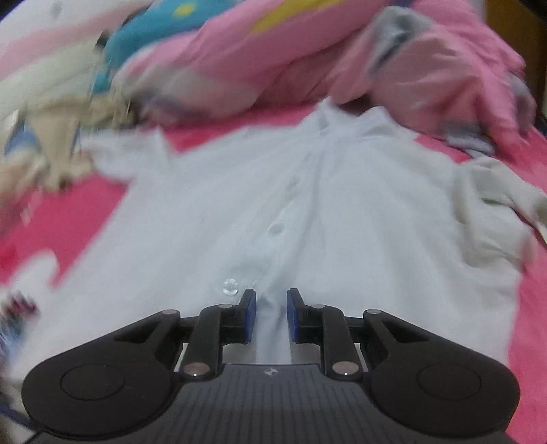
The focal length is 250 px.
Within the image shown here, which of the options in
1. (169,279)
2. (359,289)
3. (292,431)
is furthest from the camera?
(169,279)

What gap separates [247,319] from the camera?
0.312 feet

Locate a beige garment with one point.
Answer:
(496, 191)

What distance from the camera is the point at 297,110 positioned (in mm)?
443

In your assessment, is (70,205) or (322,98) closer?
(70,205)

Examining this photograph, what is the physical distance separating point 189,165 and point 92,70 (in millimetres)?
1126

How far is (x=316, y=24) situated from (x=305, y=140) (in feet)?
0.769

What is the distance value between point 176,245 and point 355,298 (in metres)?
0.157

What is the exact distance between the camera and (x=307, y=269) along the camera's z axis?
6.79 inches

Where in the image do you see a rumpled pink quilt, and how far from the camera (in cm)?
[308, 51], 37.5 cm

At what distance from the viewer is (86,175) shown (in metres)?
0.396

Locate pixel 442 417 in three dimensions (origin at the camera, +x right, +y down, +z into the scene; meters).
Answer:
(0.036, 0.038, 0.034)

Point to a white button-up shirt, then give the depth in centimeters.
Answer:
[359,205], 22.1 centimeters

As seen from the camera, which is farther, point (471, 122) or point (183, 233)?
point (471, 122)

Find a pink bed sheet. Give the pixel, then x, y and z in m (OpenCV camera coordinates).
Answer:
(68, 219), at (-0.299, -0.025, 0.291)

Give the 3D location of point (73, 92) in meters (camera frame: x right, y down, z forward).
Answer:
(-0.897, -0.651, 0.758)

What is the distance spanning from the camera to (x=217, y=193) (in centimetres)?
27.0

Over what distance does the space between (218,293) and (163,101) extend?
0.398 m

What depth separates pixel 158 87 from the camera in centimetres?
37.2

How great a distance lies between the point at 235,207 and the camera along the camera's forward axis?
24.6 centimetres

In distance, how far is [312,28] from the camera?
12.91 inches
